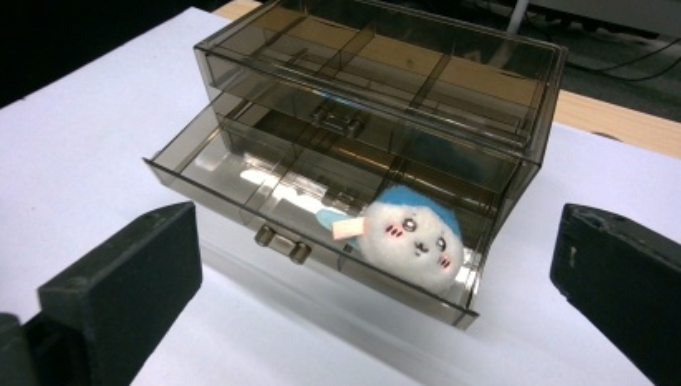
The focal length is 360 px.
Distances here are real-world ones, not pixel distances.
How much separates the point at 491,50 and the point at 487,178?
11.7cm

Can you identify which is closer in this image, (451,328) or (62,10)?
(451,328)

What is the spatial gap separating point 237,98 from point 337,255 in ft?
0.50

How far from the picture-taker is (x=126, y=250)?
0.07 m

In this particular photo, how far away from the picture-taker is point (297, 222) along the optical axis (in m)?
0.28

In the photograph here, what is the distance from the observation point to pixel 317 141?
0.26 m

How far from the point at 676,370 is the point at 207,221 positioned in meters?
0.27

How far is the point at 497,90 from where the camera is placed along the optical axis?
0.27 meters

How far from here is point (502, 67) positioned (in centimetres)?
26.4

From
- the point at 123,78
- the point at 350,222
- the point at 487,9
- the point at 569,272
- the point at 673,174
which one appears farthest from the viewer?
the point at 487,9

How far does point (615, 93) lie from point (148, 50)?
1.67 m

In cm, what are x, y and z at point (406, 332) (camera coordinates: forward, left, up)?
(22.9, -4.2, -8.9)

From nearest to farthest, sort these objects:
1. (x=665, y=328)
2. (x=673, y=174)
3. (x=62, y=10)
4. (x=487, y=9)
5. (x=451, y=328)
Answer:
1. (x=665, y=328)
2. (x=451, y=328)
3. (x=673, y=174)
4. (x=62, y=10)
5. (x=487, y=9)

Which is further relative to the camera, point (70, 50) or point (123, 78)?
point (70, 50)

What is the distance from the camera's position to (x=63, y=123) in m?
0.35

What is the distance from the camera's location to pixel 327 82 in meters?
0.22

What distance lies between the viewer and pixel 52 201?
0.29m

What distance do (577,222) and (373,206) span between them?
12.9cm

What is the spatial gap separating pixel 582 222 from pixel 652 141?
399mm

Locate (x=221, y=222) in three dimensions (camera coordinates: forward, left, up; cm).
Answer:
(28.2, 9.3, -2.3)

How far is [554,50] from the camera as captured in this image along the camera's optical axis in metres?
0.25

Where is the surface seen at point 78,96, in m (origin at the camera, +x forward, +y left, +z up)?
(0.379, 0.277, 0.102)

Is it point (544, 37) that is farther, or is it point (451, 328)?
point (544, 37)
